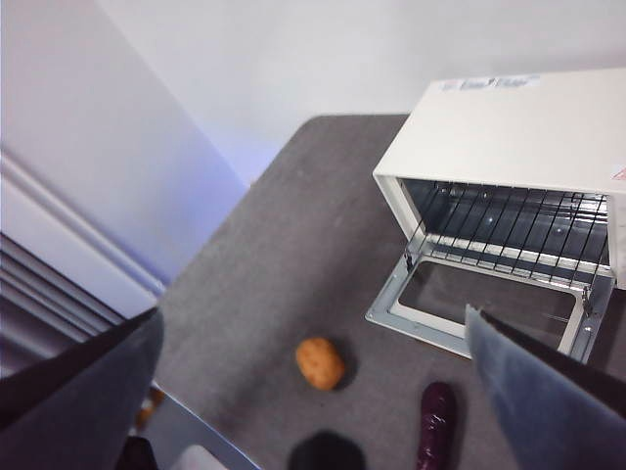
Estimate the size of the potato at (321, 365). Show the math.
Actual size ≈ 7.9 cm
Opposite edges: (305, 340), (334, 386)
Size in pixels = √((334 − 305)² + (386 − 340)²) = 54 px
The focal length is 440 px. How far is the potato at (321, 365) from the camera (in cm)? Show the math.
Distance = focal length × actual size / size in pixels = 440 × 7.9 / 54 = 64.4 cm
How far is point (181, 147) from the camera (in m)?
1.583
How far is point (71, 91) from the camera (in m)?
1.296
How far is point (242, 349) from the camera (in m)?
0.790
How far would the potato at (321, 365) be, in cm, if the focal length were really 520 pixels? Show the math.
Distance = focal length × actual size / size in pixels = 520 × 7.9 / 54 = 76.1 cm
